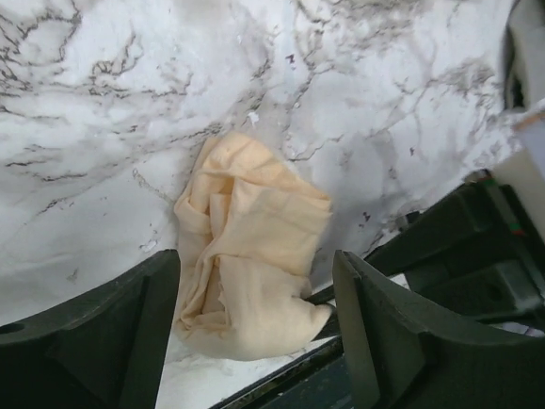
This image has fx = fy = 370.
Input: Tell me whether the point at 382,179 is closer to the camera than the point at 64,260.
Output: No.
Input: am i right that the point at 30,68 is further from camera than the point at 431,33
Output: No.
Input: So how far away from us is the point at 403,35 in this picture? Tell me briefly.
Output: 0.298 m from the camera.
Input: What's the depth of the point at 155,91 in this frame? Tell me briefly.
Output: 0.184 m or so.
